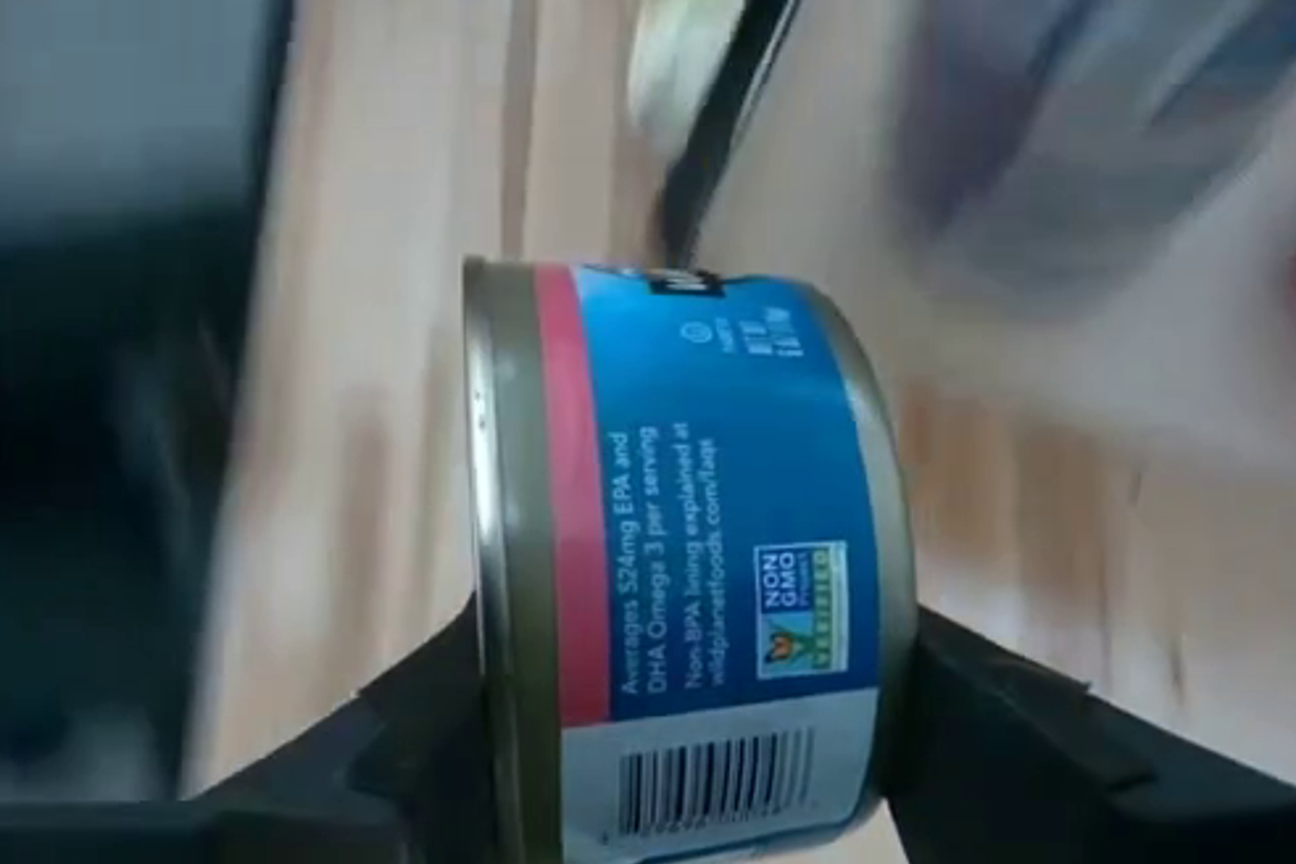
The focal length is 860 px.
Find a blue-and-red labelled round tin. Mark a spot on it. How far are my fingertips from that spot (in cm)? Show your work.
Where the fingertips would meet: at (694, 624), depth ≈ 10.9 cm
Blue-and-red labelled round tin: at (699, 607), depth ≈ 8.0 cm
Forward = object depth - fingertip depth = 8.0 - 10.9 = -2.9 cm
Right of the fingertips ≈ -0.2 cm
Down from the fingertips ≈ -0.7 cm
Total distance = √(forward² + right² + down²) = √((-2.9)² + (-0.2)² + (-0.7)²) = 3.0 cm
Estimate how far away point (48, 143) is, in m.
0.481
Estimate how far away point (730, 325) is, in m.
0.092
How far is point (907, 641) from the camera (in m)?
0.087
